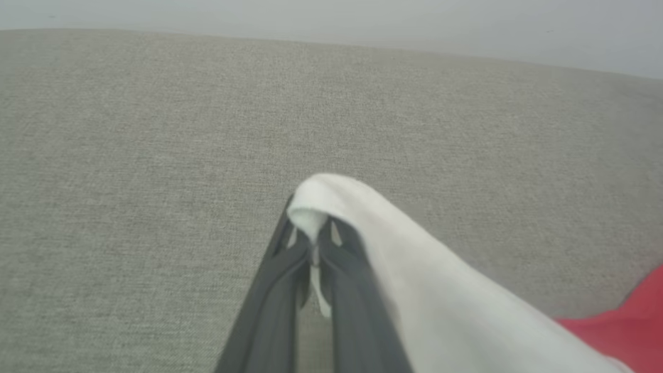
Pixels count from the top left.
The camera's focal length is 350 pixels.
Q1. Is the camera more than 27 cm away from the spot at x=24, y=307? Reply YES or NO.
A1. NO

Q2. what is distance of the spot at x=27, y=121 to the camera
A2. 22.2 cm

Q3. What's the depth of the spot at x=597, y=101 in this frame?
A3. 31.6 cm

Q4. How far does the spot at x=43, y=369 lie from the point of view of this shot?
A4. 13.1 cm

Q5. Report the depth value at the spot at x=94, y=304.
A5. 14.9 cm

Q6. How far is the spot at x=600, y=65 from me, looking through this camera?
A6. 57.2 cm

